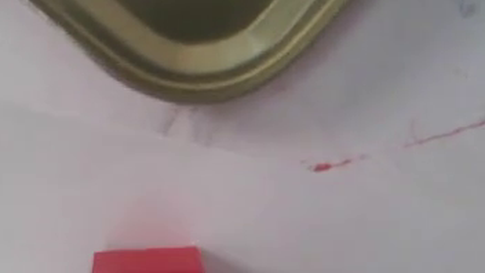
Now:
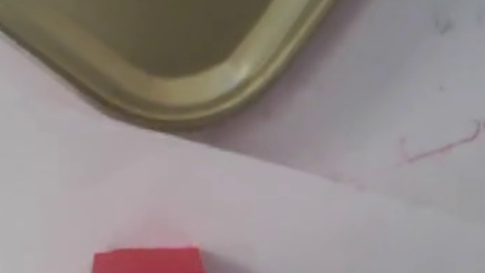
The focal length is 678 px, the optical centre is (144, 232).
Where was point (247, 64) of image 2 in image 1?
[268, 35]
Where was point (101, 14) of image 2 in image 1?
out of view
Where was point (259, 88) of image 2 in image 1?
[277, 62]
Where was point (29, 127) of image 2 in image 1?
[36, 86]
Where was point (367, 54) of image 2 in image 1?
[388, 32]
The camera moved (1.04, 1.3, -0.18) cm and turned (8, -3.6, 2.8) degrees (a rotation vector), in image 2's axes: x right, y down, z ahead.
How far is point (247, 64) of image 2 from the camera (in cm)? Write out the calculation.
Same point in image 1: (268, 35)
Lens distortion: small
Without the rotation = (268, 35) rotated by (-8, 3.6, -2.8) degrees = (301, 126)
Parallax in y = 126 - 64 = 62 px
Pixels from centre = 126 - 232 = -106 px
Depth = (focal length · move down - pixels from centre · move ahead) / parallax = (678 · 1.3 - (-106) · (-0.18)) / 62 = (881.4 - 19.08) / 62 = 862.32 / 62 = 13.9 cm
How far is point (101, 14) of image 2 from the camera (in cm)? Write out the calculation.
Same point in image 1: out of view, so can't triangulate
Estimated depth ≈ 14.1 cm
